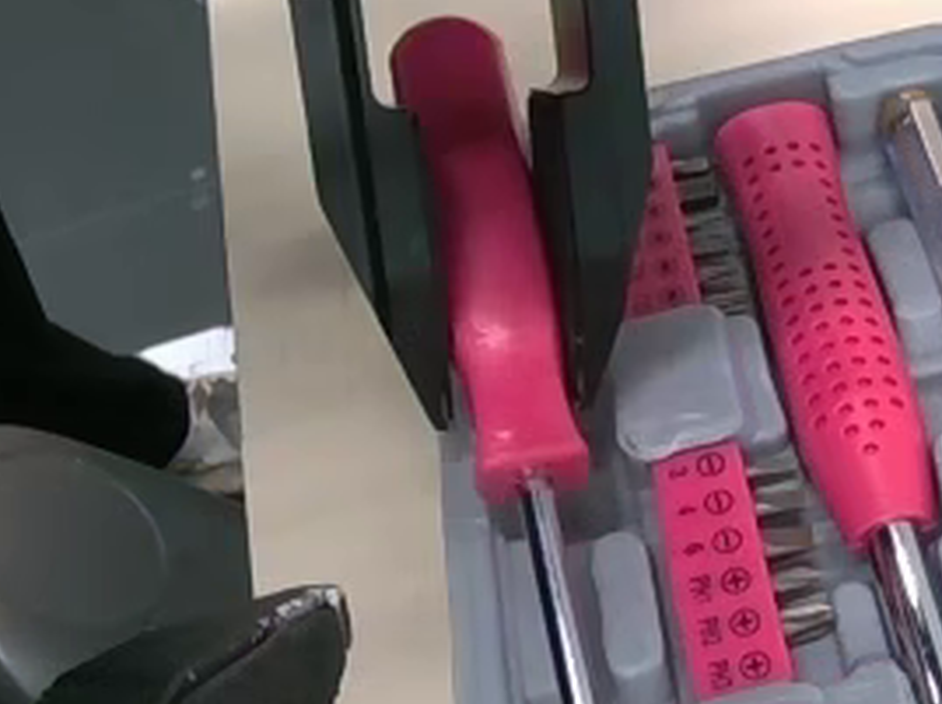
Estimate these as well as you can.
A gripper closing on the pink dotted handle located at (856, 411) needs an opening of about 21 millimeters.
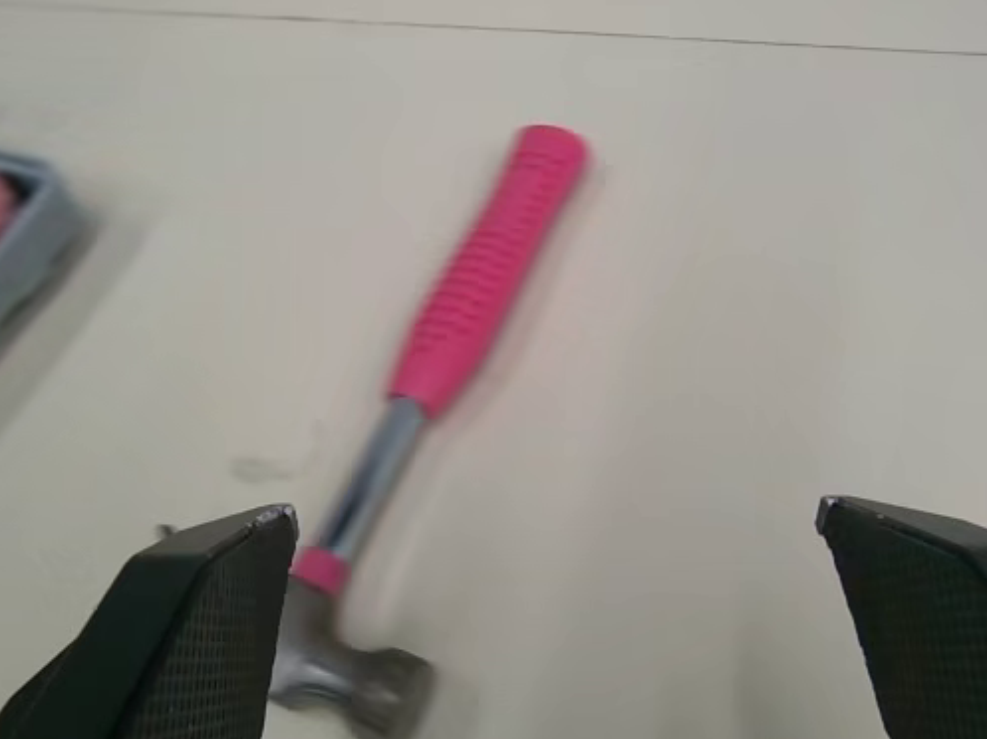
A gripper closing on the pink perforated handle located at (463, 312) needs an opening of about 19 millimeters.
